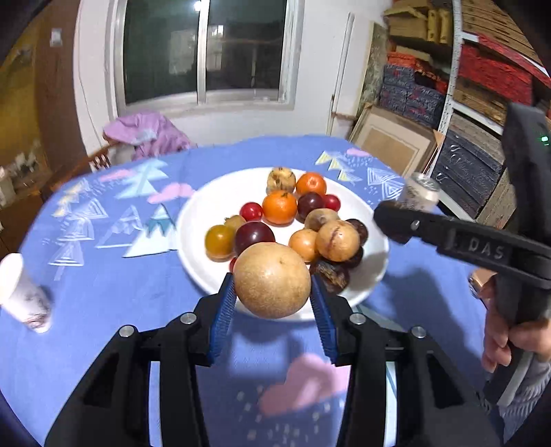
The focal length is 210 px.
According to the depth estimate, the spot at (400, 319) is 19.1 centimeters from the camera.
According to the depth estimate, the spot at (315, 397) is 13.5 centimeters from the camera.
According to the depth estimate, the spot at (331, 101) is 125.9 centimeters from the camera.
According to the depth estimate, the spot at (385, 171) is 45.2 centimeters from the camera.
